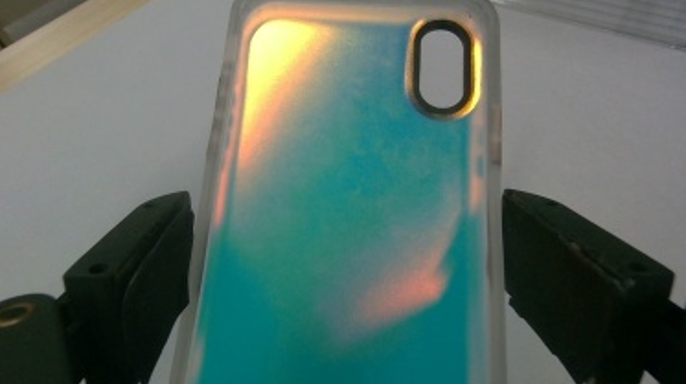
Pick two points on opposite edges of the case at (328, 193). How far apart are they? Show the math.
Physical size: about 6.7 cm
Edge pixels: (203, 193), (501, 193)
Size in the image = 501 - 203 = 298 px
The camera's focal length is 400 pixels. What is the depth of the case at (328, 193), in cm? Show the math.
Depth = focal length * physical size / size in the image = 400 * 6.7 / 298 = 9.0 cm
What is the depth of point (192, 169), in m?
0.22
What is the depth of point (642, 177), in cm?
18.7
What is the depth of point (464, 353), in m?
0.08
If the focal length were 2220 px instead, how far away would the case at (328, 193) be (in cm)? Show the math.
Depth = focal length * physical size / size in the image = 2220 * 6.7 / 298 = 49.9 cm
